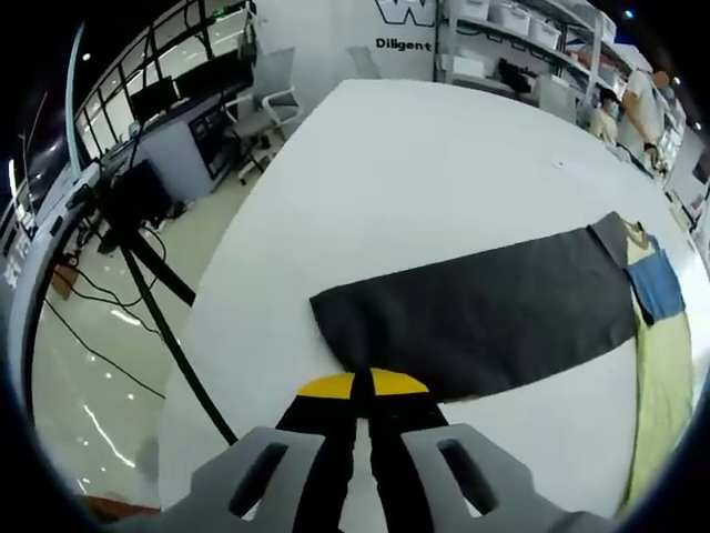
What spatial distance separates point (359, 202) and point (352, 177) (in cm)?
4.7

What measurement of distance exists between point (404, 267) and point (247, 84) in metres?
2.19

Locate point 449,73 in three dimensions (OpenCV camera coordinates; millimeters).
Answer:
(681, -1469, 1250)

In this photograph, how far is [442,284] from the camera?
0.16 metres

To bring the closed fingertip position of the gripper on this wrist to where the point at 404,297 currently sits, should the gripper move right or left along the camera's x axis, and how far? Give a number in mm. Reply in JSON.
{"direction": "right", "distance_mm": 32}

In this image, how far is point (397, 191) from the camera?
0.23 metres

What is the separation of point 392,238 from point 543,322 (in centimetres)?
13.8

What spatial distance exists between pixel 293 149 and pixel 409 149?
16.5cm

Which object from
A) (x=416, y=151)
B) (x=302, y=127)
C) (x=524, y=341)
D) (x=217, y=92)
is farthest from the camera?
(x=217, y=92)

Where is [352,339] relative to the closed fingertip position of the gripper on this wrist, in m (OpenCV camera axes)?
(-0.003, -0.006, 0.015)

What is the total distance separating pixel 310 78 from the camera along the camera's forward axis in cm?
159.4

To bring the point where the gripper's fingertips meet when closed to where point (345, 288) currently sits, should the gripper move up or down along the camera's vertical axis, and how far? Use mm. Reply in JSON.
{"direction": "up", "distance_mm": 35}

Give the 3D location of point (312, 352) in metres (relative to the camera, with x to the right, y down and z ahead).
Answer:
(-0.030, 0.054, 0.138)

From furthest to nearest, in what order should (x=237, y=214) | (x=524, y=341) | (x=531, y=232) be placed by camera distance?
(x=237, y=214) > (x=531, y=232) > (x=524, y=341)

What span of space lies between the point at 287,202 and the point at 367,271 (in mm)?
118

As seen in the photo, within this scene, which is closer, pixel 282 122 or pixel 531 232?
pixel 531 232

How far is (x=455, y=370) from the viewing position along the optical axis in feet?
0.40

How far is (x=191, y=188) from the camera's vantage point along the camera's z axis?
146.7cm

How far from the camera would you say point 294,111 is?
139.4cm

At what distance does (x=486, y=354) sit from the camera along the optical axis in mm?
123

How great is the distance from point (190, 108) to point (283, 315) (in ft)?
6.44

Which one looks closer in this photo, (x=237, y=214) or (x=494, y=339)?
(x=494, y=339)

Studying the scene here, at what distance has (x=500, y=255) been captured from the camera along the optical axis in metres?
0.17

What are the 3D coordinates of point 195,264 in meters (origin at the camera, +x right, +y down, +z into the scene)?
(-1.024, -0.009, 1.203)

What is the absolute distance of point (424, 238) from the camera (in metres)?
0.19

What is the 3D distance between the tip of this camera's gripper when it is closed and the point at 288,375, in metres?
0.04

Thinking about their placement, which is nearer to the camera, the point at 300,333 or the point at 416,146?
the point at 300,333
